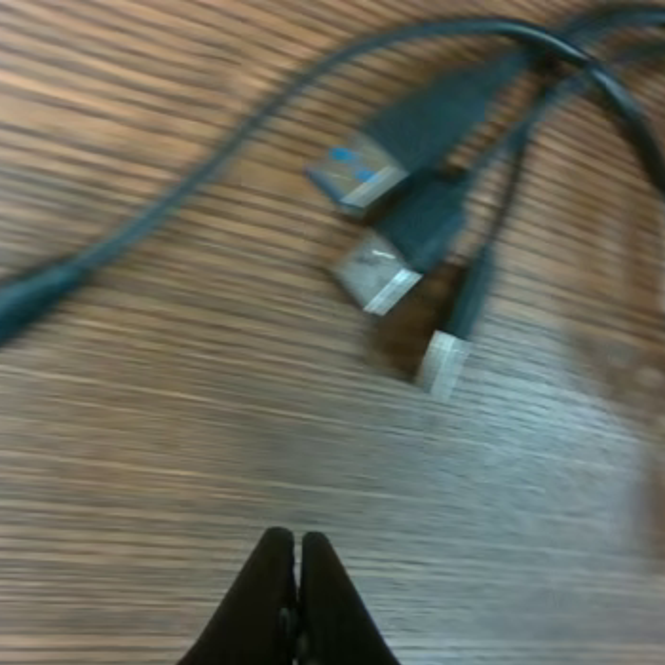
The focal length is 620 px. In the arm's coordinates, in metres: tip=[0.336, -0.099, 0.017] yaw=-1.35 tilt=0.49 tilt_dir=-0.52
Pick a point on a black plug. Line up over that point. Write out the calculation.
Black plug: at (405, 247)
Spot straight below the gripper: (246, 495)
Gap right in the picture: about 0.030 m
Gap up in the picture: about 0.051 m
Picture right, in the arm's axes = (cos(yaw), sin(yaw)) = (cos(-1.35), sin(-1.35)) = (0.219, -0.976)
Picture up, in the arm's axes = (-sin(yaw), cos(yaw)) = (0.976, 0.219)
Move = gap right * picture right + gap up * picture up = 0.030 * (0.219, -0.976) + 0.051 * (0.976, 0.219) = (0.056, -0.018) m
Goal = tip + move = (0.336, -0.099) + (0.056, -0.018) = (0.392, -0.117) m
Distance to move = sqrt(0.056^2 + (-0.018)^2) = 0.059 m
Lined up to begin with (within 0.02 m)? 0.059 >= 0.02, so no
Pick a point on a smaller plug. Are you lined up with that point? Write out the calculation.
Smaller plug: at (12, 304)
Spot straight below the gripper: (246, 495)
Gap right in the picture: about -0.041 m
Gap up in the picture: about 0.039 m
Picture right, in the arm's axes = (cos(yaw), sin(yaw)) = (cos(-1.35), sin(-1.35)) = (0.219, -0.976)
Picture up, in the arm's axes = (-sin(yaw), cos(yaw)) = (0.976, 0.219)
Move = gap right * picture right + gap up * picture up = -0.041 * (0.219, -0.976) + 0.039 * (0.976, 0.219) = (0.029, 0.049) m
Goal = tip + move = (0.336, -0.099) + (0.029, 0.049) = (0.365, -0.050) m
Distance to move = sqrt(0.029^2 + 0.049^2) = 0.057 m
Lined up (within 0.02 m)? 0.057 >= 0.02, so no
